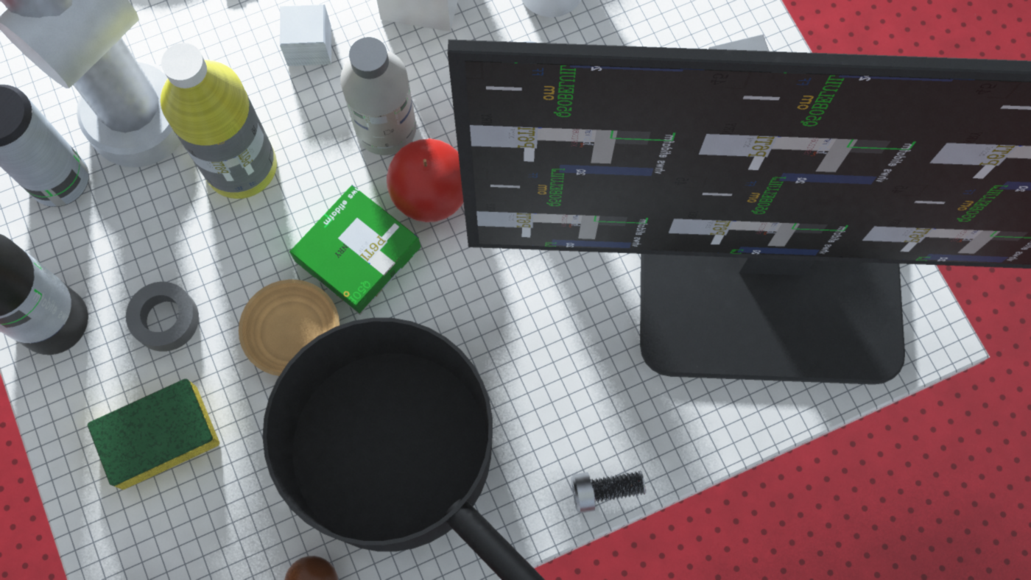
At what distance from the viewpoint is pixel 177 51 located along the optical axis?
835 mm

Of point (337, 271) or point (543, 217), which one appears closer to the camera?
point (543, 217)

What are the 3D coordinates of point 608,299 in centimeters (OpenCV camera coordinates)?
(7.9, 0.8, 97.8)

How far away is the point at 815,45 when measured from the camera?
6.345 feet

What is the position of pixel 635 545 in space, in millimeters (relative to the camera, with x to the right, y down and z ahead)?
(176, 376, 1690)

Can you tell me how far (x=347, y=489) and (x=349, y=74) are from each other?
1.093ft

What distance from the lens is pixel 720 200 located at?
0.79 meters

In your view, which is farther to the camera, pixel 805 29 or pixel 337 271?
pixel 805 29

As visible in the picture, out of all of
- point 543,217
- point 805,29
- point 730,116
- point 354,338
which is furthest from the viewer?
point 805,29

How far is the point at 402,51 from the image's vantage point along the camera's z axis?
104.6 cm

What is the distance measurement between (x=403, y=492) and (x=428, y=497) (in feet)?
0.07

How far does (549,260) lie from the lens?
988mm

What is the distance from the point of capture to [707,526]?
169.8 centimetres

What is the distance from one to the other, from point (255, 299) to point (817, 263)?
18.69 inches

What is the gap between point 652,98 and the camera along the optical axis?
650 mm

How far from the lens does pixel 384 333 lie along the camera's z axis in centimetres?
90.2

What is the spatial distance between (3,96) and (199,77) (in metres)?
0.17
